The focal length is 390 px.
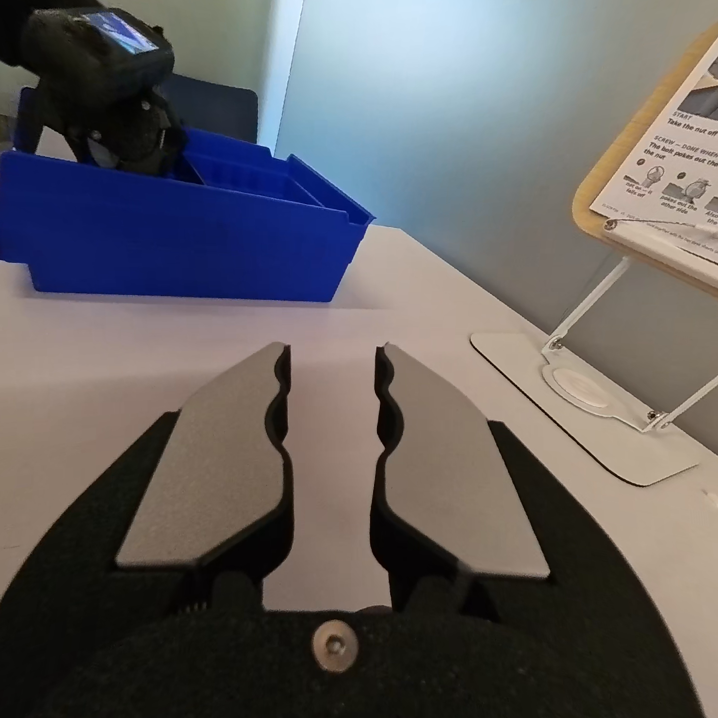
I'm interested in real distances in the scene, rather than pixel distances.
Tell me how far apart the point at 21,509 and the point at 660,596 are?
0.360 meters

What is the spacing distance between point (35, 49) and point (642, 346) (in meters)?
0.615

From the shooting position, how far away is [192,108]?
0.962 m

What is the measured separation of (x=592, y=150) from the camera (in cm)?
54.2

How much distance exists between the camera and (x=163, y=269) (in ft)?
1.020

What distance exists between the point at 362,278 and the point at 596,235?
0.269 metres

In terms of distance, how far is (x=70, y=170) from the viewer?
0.234 m

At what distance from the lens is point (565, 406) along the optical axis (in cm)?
41.2

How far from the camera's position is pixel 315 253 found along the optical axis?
36.9cm

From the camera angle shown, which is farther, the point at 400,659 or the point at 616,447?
the point at 616,447

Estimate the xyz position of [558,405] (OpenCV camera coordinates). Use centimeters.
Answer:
(19.7, 4.8, 40.6)

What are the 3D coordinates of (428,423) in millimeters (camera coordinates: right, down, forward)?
(15, 15, 90)

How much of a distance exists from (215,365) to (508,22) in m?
0.691

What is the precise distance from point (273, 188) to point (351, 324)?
23.2cm

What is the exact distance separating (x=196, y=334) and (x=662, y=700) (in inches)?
12.22

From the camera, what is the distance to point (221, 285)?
34.7cm

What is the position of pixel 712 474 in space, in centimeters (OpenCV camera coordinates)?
(34.2, 11.4, 40.6)

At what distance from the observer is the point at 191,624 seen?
48 millimetres

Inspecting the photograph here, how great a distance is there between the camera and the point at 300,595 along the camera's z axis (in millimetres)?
175
